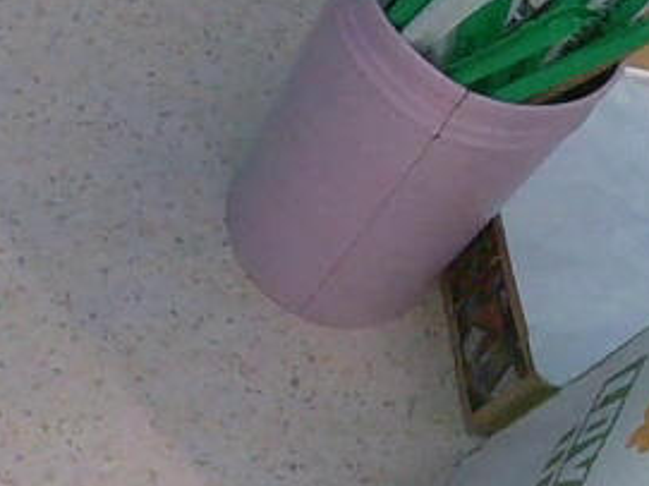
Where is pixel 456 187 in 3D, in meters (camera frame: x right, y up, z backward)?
(0.046, 0.019, -0.349)

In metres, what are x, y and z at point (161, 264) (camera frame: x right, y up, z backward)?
(-0.073, -0.010, -0.415)

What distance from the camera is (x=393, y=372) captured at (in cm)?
43.0

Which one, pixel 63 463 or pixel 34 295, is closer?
pixel 63 463

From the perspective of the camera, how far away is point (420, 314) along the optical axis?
0.453 metres

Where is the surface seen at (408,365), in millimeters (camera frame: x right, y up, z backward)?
(37, -56, -434)

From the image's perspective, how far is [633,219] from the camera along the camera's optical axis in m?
0.491

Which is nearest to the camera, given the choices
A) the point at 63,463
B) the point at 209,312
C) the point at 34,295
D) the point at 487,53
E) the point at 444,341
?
the point at 487,53

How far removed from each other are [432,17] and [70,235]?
0.631 feet

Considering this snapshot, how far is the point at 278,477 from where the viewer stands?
381 millimetres

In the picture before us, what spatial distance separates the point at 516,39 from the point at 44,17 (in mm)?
274

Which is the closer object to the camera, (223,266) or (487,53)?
(487,53)

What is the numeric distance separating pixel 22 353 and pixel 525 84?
8.50 inches

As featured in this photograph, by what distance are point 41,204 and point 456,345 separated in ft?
0.659

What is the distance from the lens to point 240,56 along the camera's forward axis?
50.1 cm

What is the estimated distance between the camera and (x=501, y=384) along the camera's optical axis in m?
0.407

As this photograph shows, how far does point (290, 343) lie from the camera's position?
1.370 feet

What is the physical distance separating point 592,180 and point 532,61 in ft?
0.664

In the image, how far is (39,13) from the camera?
468mm

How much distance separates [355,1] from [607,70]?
3.53 inches

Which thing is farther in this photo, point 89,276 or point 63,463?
point 89,276

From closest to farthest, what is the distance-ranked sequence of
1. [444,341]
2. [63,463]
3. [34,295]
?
[63,463]
[34,295]
[444,341]

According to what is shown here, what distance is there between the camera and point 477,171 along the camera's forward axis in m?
0.340
